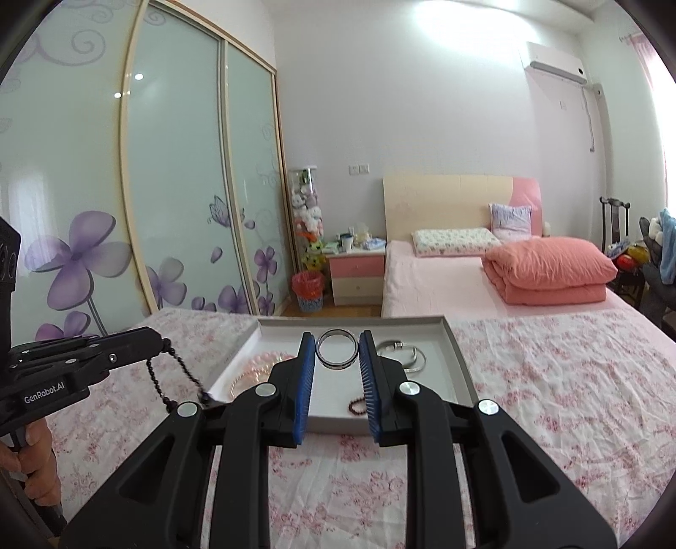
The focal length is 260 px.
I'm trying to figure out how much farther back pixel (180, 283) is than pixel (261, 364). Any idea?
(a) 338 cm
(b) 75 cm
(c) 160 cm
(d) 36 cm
b
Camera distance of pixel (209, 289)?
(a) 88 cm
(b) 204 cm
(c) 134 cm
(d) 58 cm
c
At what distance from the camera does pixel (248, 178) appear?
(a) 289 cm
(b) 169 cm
b
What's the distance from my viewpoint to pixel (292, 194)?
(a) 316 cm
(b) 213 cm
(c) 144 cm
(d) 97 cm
b
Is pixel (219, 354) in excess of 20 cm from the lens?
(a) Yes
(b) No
a
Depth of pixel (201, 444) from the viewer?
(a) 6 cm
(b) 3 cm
a
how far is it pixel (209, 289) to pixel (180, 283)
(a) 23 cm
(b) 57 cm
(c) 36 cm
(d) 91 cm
a
